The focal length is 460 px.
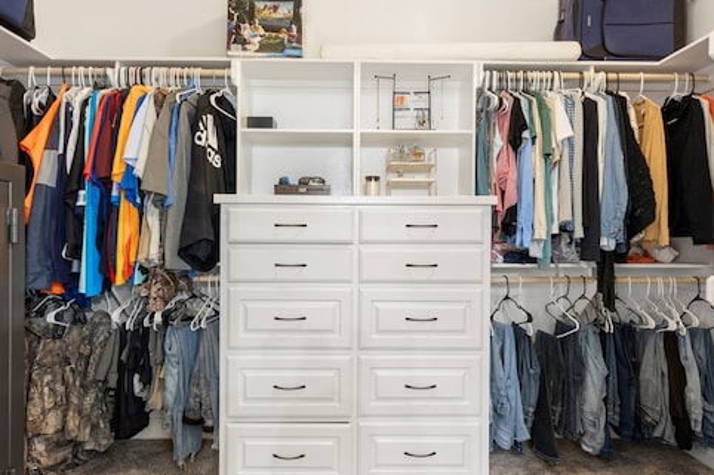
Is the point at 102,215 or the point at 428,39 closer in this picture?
the point at 102,215

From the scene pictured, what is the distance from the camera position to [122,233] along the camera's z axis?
2081mm

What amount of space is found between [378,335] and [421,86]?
4.63 feet

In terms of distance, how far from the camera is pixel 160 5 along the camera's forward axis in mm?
2575

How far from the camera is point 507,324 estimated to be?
7.57 feet

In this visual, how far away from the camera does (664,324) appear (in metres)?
2.32

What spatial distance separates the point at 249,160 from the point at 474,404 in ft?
5.42

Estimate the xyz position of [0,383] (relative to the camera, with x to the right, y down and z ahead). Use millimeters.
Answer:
(-1047, 430, 1343)

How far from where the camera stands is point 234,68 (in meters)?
2.18

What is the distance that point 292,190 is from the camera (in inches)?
88.2

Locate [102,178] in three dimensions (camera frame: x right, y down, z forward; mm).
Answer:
(-1144, -268, 2053)

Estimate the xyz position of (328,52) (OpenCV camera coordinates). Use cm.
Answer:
(-15, -96, 236)

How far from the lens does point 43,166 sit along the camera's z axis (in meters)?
2.05

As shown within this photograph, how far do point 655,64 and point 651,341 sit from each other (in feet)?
4.54

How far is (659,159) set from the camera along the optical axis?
217cm

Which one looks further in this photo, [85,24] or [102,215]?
[85,24]

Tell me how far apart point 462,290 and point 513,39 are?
157 cm

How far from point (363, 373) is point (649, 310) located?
5.25ft

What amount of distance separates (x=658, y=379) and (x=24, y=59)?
11.5 feet

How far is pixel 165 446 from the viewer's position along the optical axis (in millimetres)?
2438

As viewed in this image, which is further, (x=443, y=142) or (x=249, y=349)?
(x=443, y=142)
